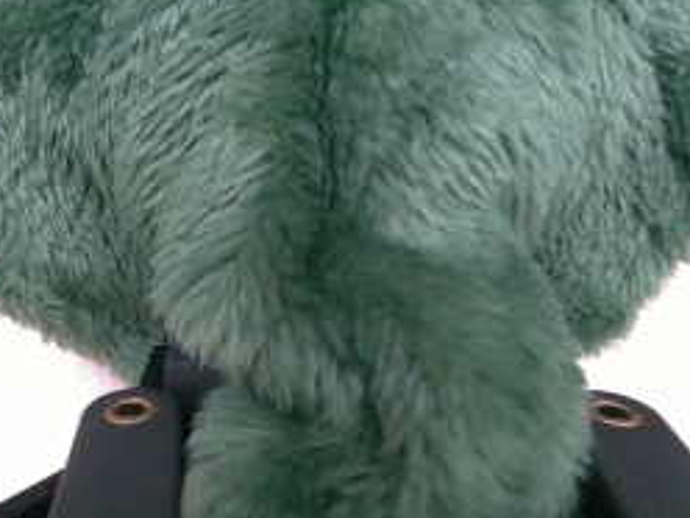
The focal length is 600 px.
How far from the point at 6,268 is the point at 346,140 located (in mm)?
58

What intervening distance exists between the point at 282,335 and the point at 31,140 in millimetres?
49

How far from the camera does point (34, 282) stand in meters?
0.091

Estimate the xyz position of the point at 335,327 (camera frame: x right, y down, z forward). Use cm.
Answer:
(-0.1, 0.8, 7.0)

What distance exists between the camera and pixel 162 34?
0.265ft

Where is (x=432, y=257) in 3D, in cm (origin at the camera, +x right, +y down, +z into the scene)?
(1.0, 0.0, 7.4)

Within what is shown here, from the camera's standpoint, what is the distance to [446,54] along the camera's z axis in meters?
0.079

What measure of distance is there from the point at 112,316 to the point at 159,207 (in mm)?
26

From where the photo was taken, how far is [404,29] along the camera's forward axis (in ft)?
0.256

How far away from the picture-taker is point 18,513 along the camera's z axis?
0.063m

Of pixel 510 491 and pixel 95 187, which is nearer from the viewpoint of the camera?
pixel 510 491

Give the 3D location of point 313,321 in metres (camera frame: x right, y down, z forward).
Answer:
(-0.004, 0.007, 0.071)

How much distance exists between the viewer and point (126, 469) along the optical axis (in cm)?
6.3

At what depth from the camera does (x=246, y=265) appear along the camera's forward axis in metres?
0.074

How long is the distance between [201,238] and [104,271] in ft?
0.082

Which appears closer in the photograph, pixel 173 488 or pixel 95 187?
pixel 173 488

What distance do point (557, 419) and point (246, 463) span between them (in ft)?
0.115

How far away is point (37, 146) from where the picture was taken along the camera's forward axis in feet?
0.279

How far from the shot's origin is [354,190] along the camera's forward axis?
0.076 m

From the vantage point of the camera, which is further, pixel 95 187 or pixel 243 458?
pixel 95 187
